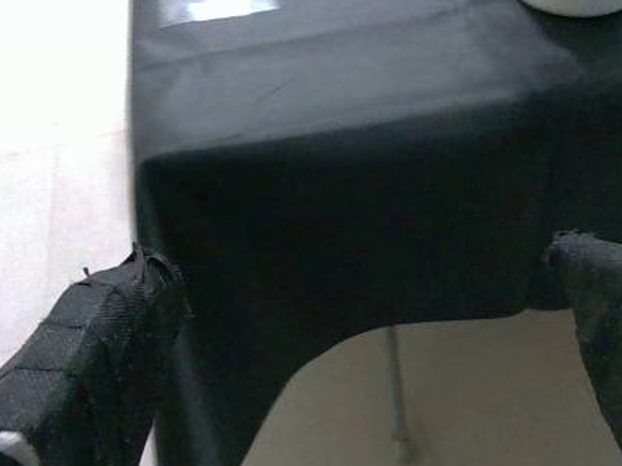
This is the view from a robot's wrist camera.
Depth-wise, point (605, 274) or point (153, 150): which comes first? Answer in a sentence.
=> From the camera's viewpoint, the closer of point (605, 274) and point (153, 150) is point (605, 274).
Distance, point (605, 274) to point (537, 16)? No need to be exact. Answer in a sentence.
=> The real-world distance between point (605, 274) and point (537, 16) is approximately 20 cm.
What distance separates point (400, 456) from the camera? No need to be exact. Answer in a sentence.
=> The scene depth at point (400, 456) is 85 cm.
